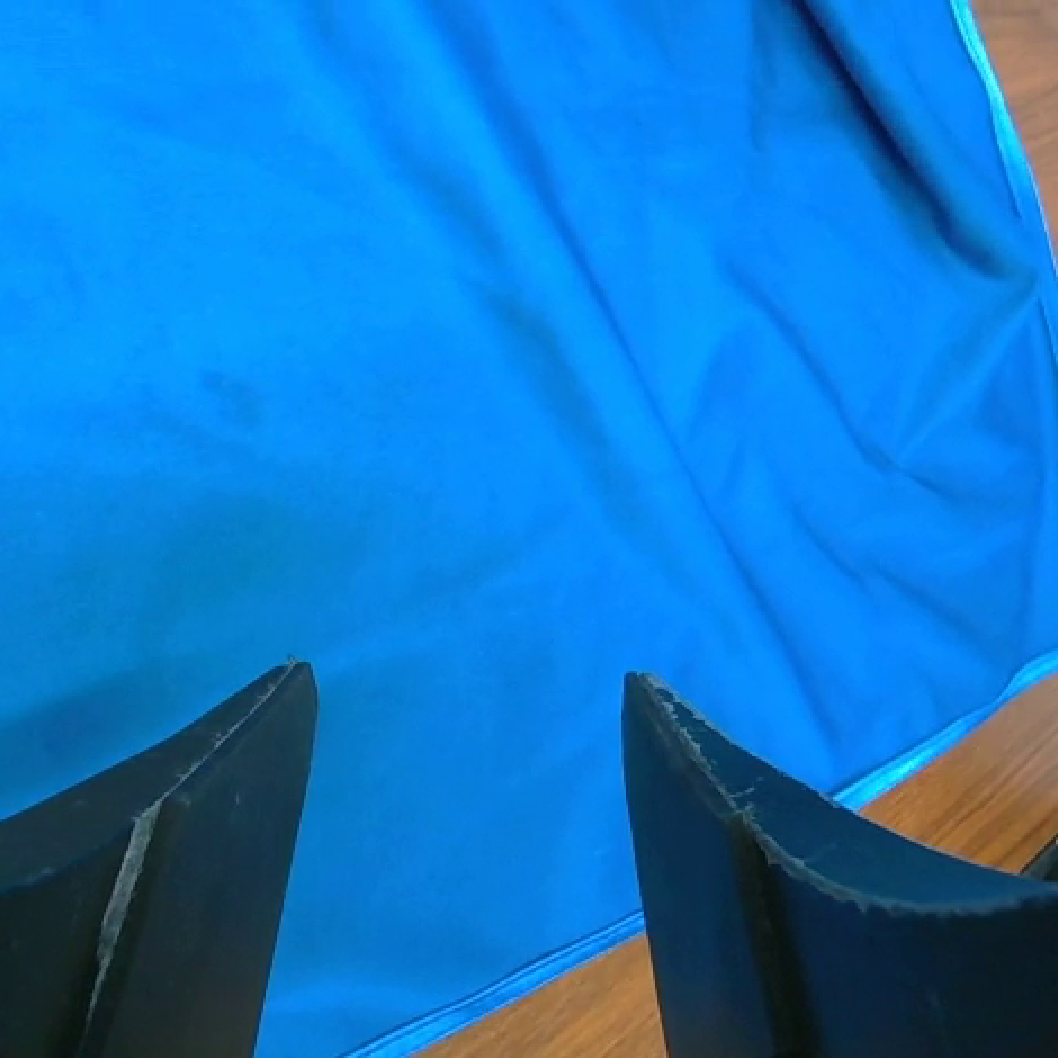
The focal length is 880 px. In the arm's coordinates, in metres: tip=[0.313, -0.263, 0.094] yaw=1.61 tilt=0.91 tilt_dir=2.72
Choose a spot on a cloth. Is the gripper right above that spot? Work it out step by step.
Cloth: at (482, 359)
Going straight down, the gripper lands at: (313, 629)
Error right in the image ~ 0.047 m
Error up in the image ~ 0.071 m
Image right, in the arm's axes = (cos(yaw), sin(yaw)) = (cos(1.61), sin(1.61)) = (-0.039, 0.999)
Image up, in the arm's axes = (-sin(yaw), cos(yaw)) = (-0.999, -0.039)
Move = error right * image right + error up * image up = 0.047 * (-0.039, 0.999) + 0.071 * (-0.999, -0.039) = (-0.073, 0.044) m
New position = tip + move = (0.313, -0.263) + (-0.073, 0.044) = (0.240, -0.219) m
Length of the move = sqrt((-0.073)**2 + 0.044**2) = 0.085 m
Lined up (within 0.02 m)? 0.085 >= 0.02, so no
